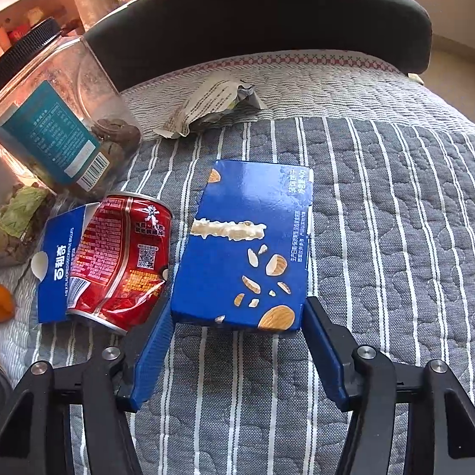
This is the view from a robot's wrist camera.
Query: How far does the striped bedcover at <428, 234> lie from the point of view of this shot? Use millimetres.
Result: 144 mm
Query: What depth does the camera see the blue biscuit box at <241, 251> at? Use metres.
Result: 0.114 m
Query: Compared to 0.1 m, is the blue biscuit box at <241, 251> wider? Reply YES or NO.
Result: NO
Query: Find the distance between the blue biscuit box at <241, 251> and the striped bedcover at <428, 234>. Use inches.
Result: 5.2 in
